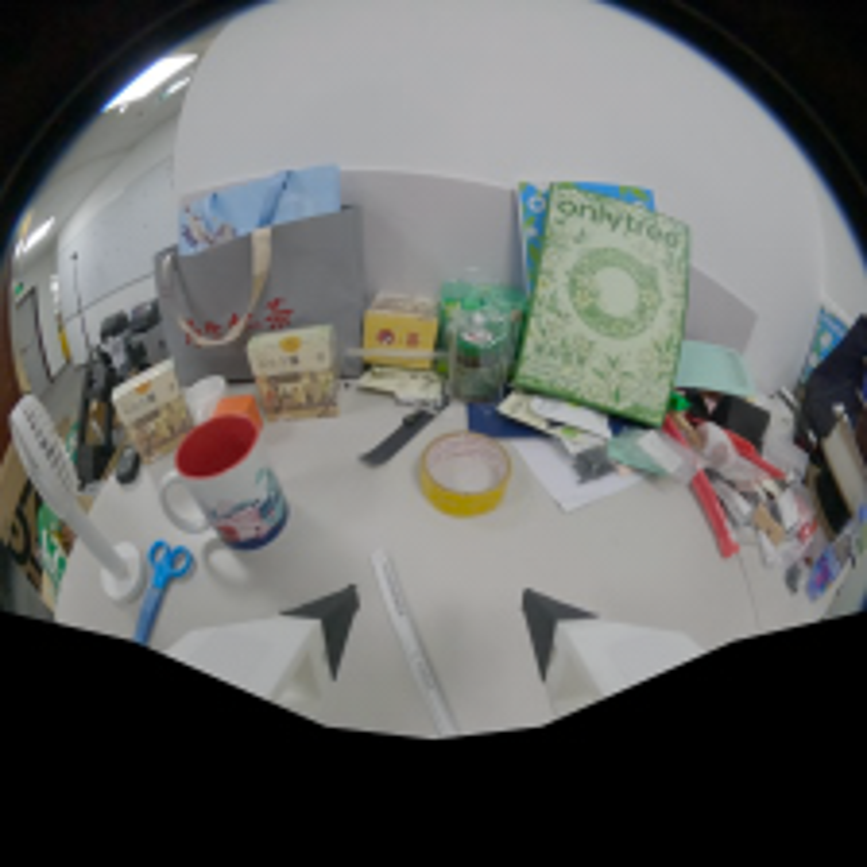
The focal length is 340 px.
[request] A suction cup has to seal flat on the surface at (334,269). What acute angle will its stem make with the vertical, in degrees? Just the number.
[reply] 88
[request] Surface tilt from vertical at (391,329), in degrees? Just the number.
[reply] 3
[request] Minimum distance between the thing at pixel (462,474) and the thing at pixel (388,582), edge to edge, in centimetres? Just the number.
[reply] 6.4
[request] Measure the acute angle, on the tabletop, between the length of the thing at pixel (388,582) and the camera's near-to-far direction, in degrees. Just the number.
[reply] 22
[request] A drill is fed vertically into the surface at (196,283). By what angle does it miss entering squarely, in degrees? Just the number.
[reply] 82
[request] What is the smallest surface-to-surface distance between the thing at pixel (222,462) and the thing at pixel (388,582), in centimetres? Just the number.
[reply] 8.5
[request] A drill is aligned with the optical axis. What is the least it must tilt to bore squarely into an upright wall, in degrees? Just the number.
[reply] 39
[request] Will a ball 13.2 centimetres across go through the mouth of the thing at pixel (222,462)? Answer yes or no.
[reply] No.
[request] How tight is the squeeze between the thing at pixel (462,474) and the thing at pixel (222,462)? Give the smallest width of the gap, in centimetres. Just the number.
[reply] 12.3
